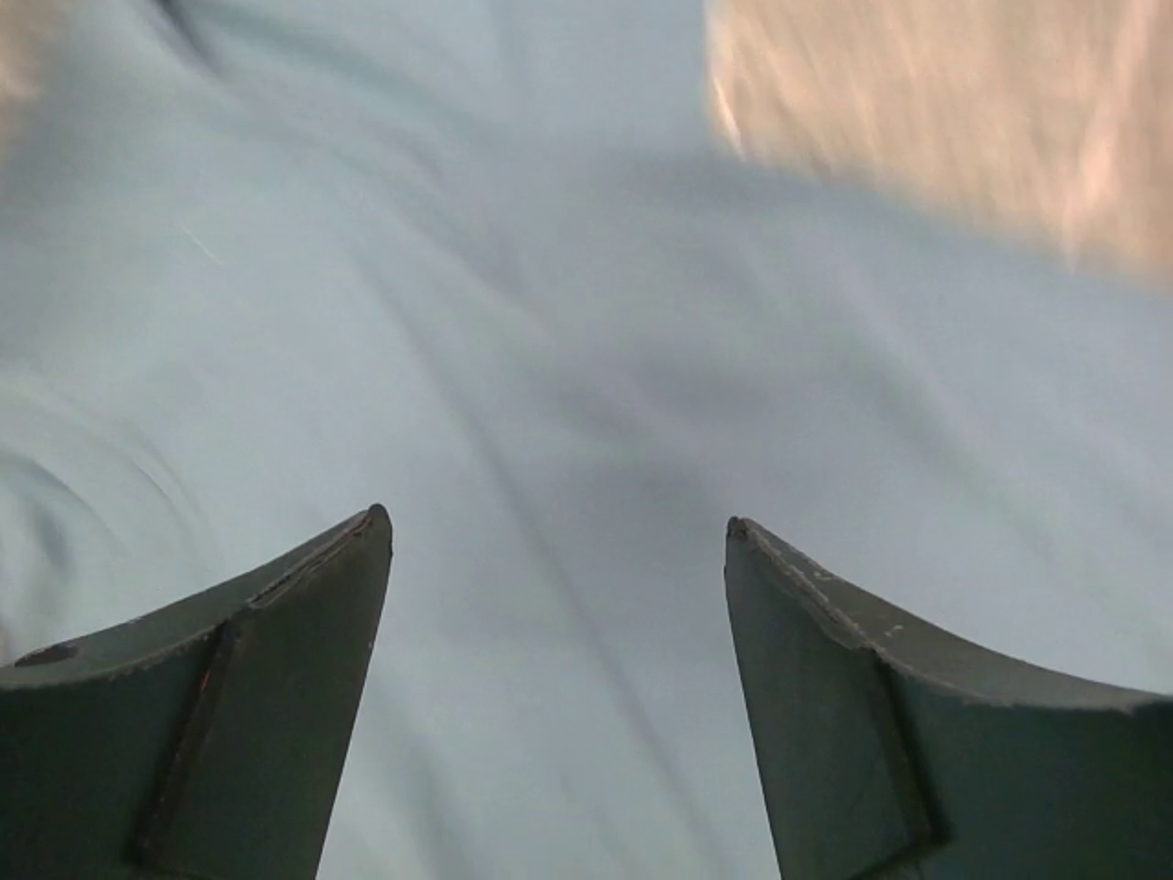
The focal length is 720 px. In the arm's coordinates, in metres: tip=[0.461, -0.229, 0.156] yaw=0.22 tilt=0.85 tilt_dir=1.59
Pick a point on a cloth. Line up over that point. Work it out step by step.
Cloth: pixel (437, 261)
Spot straight below the gripper: (495, 469)
Offset right in the picture ~ -0.022 m
Offset up in the picture ~ 0.081 m
Picture right, in the arm's axes = (cos(yaw), sin(yaw)) = (cos(0.22), sin(0.22)) = (0.976, 0.218)
Picture up, in the arm's axes = (-sin(yaw), cos(yaw)) = (-0.218, 0.976)
Move = offset right * picture right + offset up * picture up = -0.022 * (0.976, 0.218) + 0.081 * (-0.218, 0.976) = (-0.039, 0.074) m
Goal = tip + move = (0.461, -0.229) + (-0.039, 0.074) = (0.422, -0.155) m
Distance to move = sqrt((-0.039)**2 + 0.074**2) = 0.084 m
Lined up before moving (within 0.02 m)? 0.084 >= 0.02, so no
